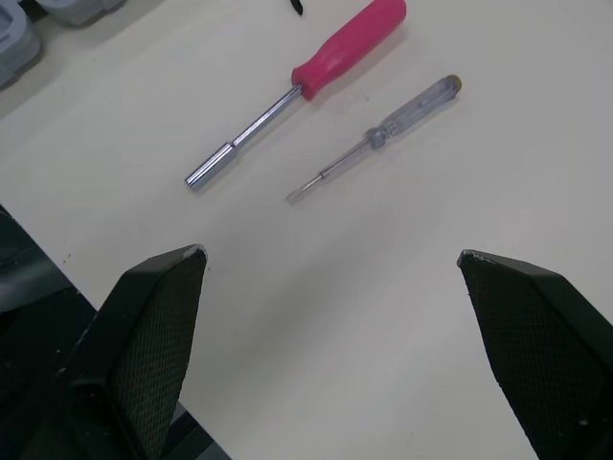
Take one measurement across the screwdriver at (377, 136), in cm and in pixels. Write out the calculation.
Actual size ~ 13.3 cm
Edge pixels: (286, 199), (460, 80)
Apparent size = sqrt((460 - 286)**2 + (199 - 80)**2) = 211 px
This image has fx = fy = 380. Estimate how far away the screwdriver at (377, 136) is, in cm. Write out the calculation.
Depth = focal length * actual size / apparent size = 380 * 13.3 / 211 = 24.0 cm
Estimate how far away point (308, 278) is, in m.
0.216
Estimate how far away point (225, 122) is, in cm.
22.3
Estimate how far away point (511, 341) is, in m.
0.078
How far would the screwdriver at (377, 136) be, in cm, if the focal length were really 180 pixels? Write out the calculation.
Depth = focal length * actual size / apparent size = 180 * 13.3 / 211 = 11.3 cm
